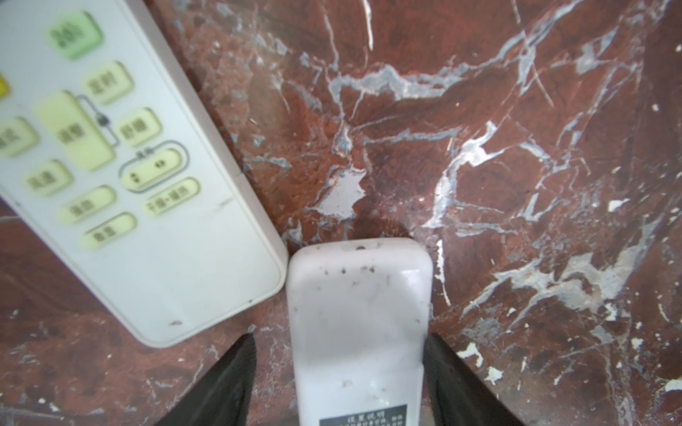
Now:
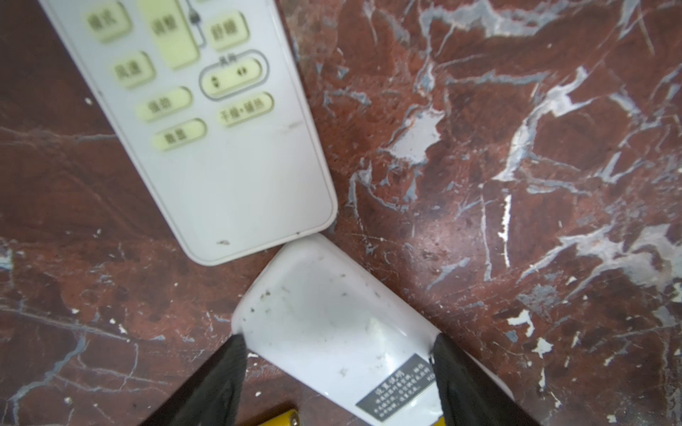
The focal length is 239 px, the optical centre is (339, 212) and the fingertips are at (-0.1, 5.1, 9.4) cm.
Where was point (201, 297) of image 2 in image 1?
[138, 366]
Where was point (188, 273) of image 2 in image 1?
[121, 343]
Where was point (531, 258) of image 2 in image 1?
[470, 295]
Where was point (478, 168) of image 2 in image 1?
[406, 218]
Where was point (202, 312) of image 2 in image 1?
[142, 381]
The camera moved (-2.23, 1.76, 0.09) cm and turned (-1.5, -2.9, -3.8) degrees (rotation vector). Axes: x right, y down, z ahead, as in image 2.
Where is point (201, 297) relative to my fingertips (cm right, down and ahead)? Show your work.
Match in image 1: (138, 366)
Lens distortion: small
With the camera's turn undone = (138, 366) rotated by (1.5, 2.9, 3.8) degrees = (152, 339)
Shift in x = 152 - 201 = -49 px
Pixels from centre = 152 - 339 = -187 px
Depth = (focal length · move right - pixels from centre · move ahead) / shift = (239 · (-2.23) - (-187) · 0.09) / (-49) = (-532.97 - (-16.83)) / (-49) = -516.14 / (-49) = 10.5 cm
Right of the camera ≈ -6.1 cm
Down from the camera ≈ 3.5 cm
From the fingertips = (right, down, depth) - fingertips = (-6.1, 3.5, 10.5) - (-0.1, 5.1, 9.4) = (-6.0, -1.6, 1.1) cm
Would closing now pinch that exact spot? no
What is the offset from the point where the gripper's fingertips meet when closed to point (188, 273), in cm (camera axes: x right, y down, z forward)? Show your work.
Match in image 1: (121, 343)
Lens distortion: small
With the camera's turn undone = (121, 343) rotated by (1.5, 2.9, 3.8) degrees = (137, 316)
Shift in x = 137 - 188 = -51 px
Pixels from centre = 137 - 339 = -202 px
Depth = (focal length · move right - pixels from centre · move ahead) / shift = (239 · (-2.23) - (-202) · 0.09) / (-51) = (-532.97 - (-18.18)) / (-51) = -514.79 / (-51) = 10.1 cm
Right of the camera ≈ -6.4 cm
Down from the camera ≈ 2.4 cm
From the fingertips = (right, down, depth) - fingertips = (-6.4, 2.4, 10.1) - (-0.1, 5.1, 9.4) = (-6.3, -2.7, 0.7) cm
Would closing now pinch that exact spot? no
